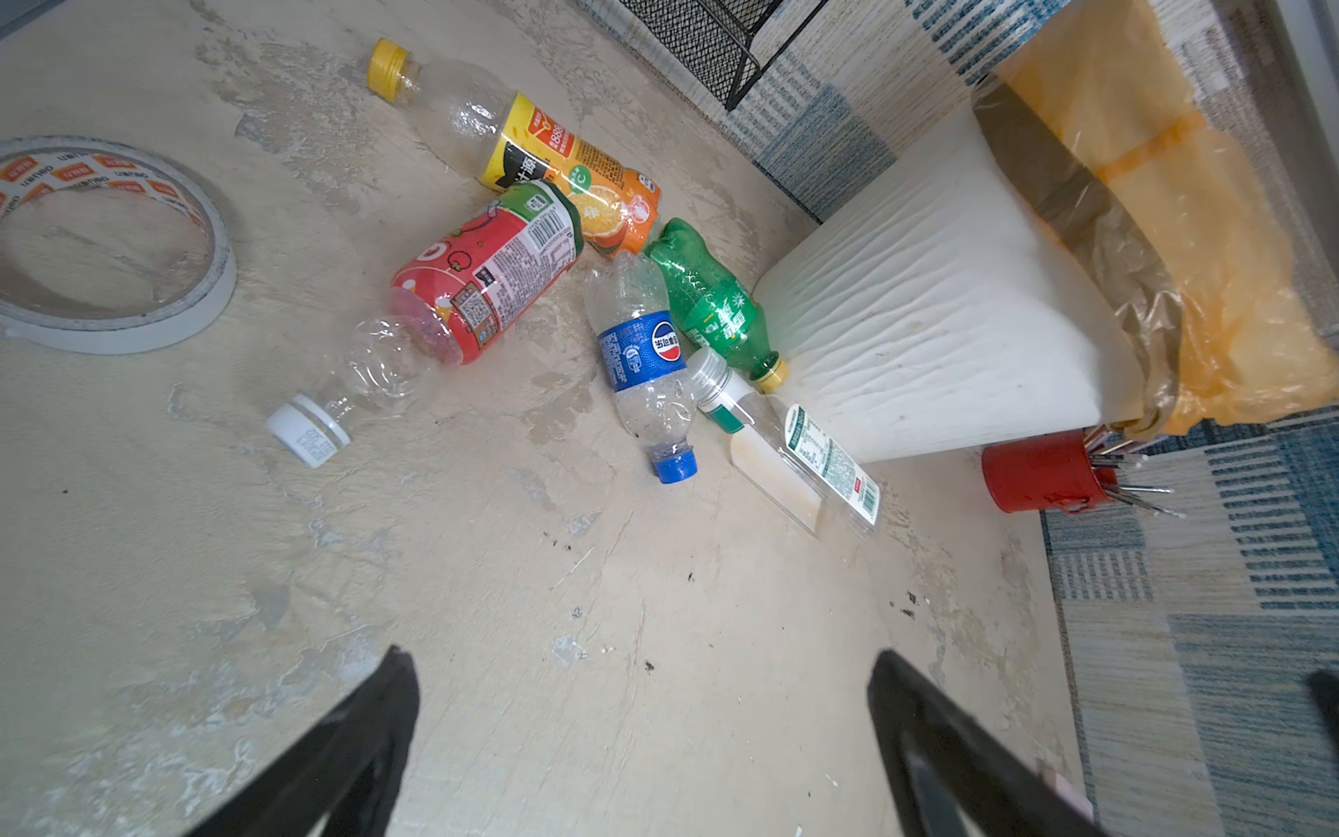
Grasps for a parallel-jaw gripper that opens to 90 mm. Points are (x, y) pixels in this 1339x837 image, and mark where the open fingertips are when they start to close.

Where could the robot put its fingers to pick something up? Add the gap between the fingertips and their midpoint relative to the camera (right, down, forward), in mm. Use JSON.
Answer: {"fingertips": [[391, 258], [499, 367]], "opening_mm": 82, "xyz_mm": [-115, -50, 276]}

